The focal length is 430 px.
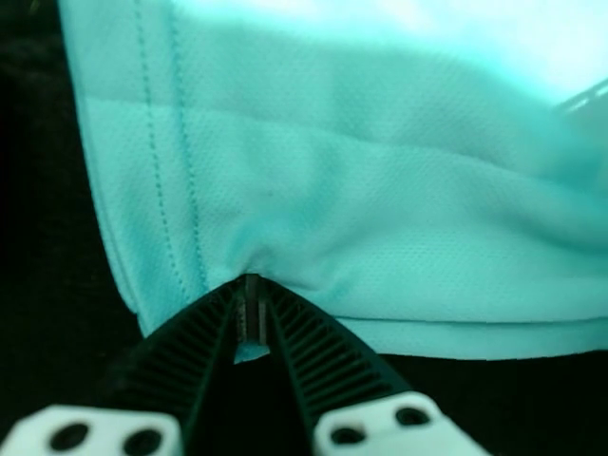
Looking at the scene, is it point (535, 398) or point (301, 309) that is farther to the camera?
point (535, 398)

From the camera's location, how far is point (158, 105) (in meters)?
0.11

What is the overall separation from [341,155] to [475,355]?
0.08 metres

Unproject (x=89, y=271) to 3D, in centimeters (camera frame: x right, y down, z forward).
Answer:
(-6.0, 1.4, 12.7)

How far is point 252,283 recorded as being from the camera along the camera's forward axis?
12.2 cm

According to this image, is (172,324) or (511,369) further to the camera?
(511,369)

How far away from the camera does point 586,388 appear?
0.488 ft

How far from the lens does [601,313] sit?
135 millimetres

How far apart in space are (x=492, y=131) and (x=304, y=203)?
53 millimetres

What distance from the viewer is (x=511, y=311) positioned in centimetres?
13.1

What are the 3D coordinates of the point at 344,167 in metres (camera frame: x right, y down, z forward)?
(0.014, -0.015, 0.117)

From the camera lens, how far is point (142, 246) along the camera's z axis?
0.12 metres

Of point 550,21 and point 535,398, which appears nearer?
point 550,21

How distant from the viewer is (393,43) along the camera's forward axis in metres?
0.11

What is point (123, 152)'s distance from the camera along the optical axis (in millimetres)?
109

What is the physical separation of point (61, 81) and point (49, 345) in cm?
8.1

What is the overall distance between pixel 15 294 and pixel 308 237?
8.9cm

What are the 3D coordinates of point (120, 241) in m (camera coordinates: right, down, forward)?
(-0.046, 0.005, 0.115)

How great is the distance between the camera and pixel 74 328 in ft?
0.44

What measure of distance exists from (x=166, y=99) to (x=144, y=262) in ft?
0.14
